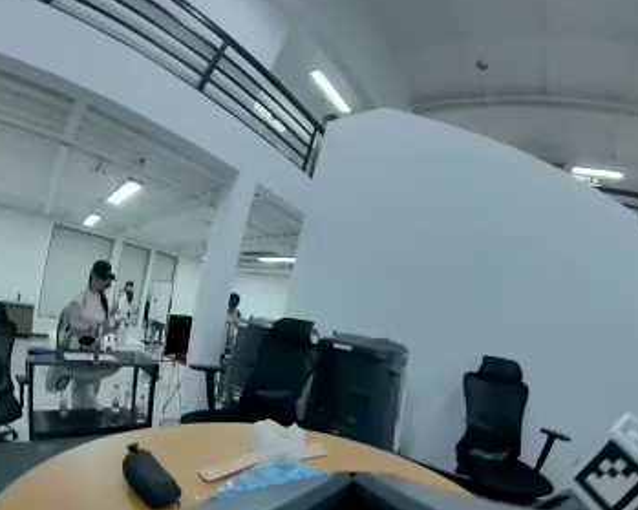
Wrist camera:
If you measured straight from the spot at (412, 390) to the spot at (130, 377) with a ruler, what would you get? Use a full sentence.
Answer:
The estimated distance from the spot at (130, 377) to the spot at (412, 390) is 2.49 meters.
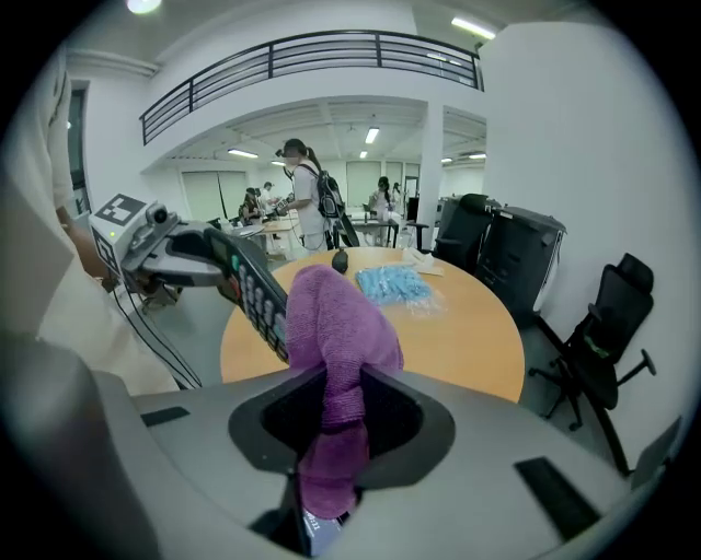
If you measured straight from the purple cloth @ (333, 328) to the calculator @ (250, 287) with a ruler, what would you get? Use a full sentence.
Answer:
The estimated distance from the calculator @ (250, 287) to the purple cloth @ (333, 328) is 0.09 meters.
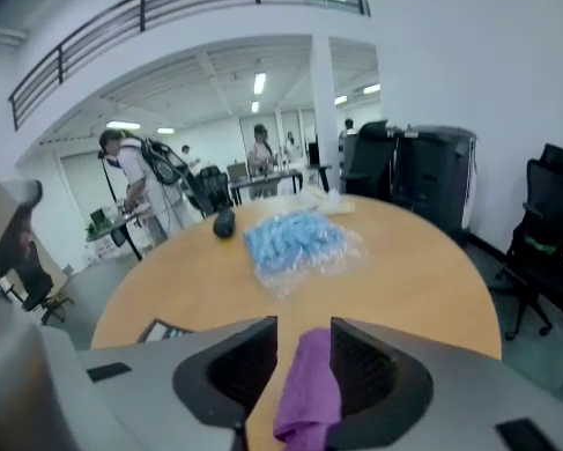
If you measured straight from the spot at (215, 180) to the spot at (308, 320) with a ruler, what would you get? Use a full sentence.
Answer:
The estimated distance from the spot at (308, 320) to the spot at (215, 180) is 2.88 meters.
